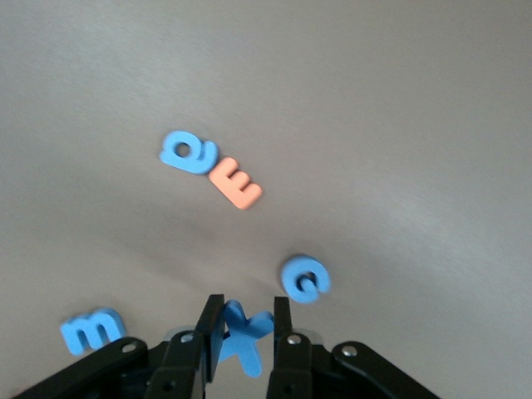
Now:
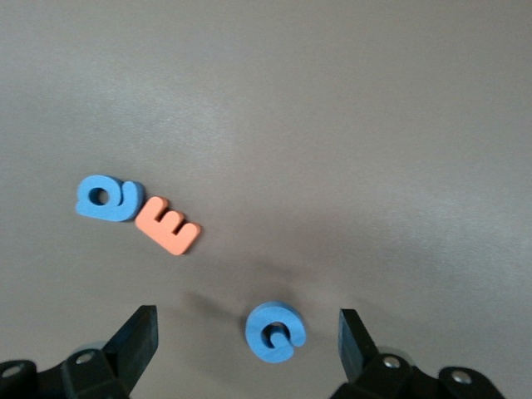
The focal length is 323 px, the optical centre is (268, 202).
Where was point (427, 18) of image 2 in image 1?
[463, 54]
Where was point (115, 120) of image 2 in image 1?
[203, 87]
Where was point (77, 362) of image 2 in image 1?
on the gripper
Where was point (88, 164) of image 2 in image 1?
[173, 120]
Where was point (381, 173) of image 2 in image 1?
[406, 168]
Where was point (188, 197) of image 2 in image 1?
[253, 162]
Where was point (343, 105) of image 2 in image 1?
[388, 110]
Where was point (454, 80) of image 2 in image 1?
[472, 106]
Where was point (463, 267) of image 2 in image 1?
[450, 248]
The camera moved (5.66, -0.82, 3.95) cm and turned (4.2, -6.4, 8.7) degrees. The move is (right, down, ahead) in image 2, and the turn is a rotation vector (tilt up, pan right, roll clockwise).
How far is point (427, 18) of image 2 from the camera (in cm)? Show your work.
Match in image 1: (463, 54)
Lens distortion: small
With the camera's turn undone = (463, 54) rotated by (-4.2, 6.4, -8.7) degrees = (483, 41)
Disparity in x = 483 - 427 = 56 px
Pixels from centre = 483 - 268 = 215 px
Depth = (focal length * move right - pixels from centre * move ahead) / disparity = (323 * 5.66 - 215 * 3.95) / 56 = (1828.18 - 849.25) / 56 = 978.93 / 56 = 17.5 cm
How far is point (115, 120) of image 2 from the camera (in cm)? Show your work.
Match in image 1: (203, 87)
Lens distortion: small
With the camera's turn undone = (203, 87) rotated by (-4.2, 6.4, -8.7) degrees = (227, 123)
Disparity in x = 227 - 115 = 112 px
Pixels from centre = 227 - 268 = -41 px
Depth = (focal length * move right - pixels from centre * move ahead) / disparity = (323 * 5.66 - (-41) * 3.95) / 112 = (1828.18 - (-161.95)) / 112 = 1990.13 / 112 = 17.8 cm
